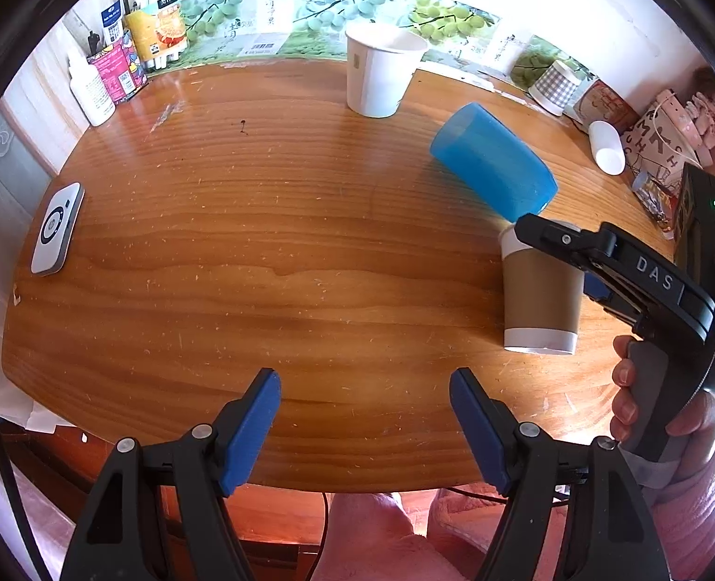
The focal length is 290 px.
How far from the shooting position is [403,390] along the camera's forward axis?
170 millimetres

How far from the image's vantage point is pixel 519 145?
181 mm

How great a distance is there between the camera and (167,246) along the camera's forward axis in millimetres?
179

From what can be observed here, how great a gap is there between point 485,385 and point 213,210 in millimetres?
235

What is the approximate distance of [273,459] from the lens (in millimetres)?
147

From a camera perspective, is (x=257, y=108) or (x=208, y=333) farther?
(x=257, y=108)

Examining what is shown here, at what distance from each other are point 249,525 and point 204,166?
3.294 ft

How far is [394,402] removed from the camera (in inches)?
6.57

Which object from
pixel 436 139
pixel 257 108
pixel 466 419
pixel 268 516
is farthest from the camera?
pixel 268 516

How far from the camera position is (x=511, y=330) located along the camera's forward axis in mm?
169

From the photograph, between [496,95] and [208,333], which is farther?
[496,95]

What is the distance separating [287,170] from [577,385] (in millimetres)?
305

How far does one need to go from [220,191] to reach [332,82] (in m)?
0.18

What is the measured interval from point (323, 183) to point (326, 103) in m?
0.11

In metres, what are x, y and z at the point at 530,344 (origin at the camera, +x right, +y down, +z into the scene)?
(0.108, 0.033, 0.154)

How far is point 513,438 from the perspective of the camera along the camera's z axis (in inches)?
2.70

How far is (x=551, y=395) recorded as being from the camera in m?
0.18

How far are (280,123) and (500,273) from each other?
9.20 inches

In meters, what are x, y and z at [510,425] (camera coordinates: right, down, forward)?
(0.048, 0.042, 0.074)

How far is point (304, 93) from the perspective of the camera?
247mm

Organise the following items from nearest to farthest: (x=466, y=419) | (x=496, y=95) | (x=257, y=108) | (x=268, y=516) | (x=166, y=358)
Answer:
(x=466, y=419) → (x=166, y=358) → (x=257, y=108) → (x=496, y=95) → (x=268, y=516)

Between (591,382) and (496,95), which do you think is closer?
(591,382)

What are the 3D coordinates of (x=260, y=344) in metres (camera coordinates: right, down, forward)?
(-0.060, 0.033, 0.168)
